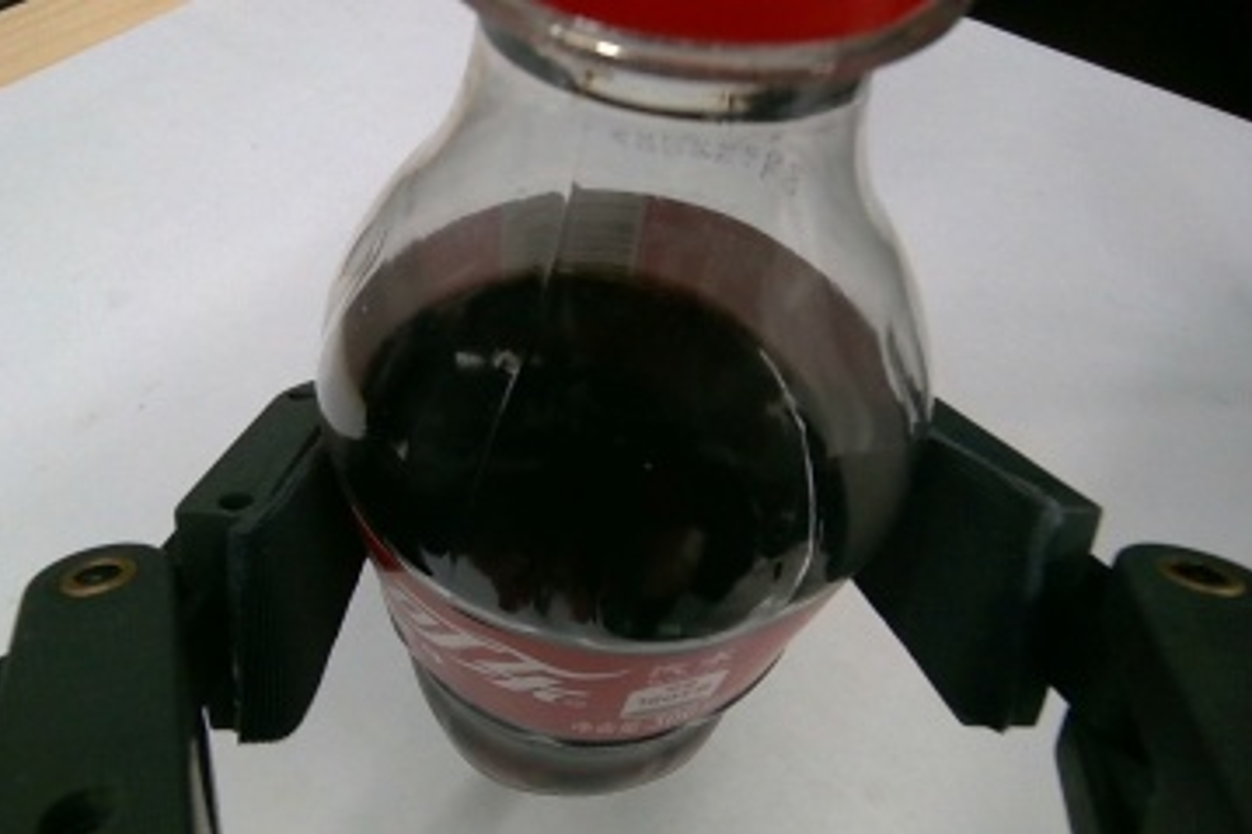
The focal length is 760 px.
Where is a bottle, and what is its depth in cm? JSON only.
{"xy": [622, 378], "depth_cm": 6.9}
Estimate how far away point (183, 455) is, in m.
0.233
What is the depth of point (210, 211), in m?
0.291
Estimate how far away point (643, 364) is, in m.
0.069
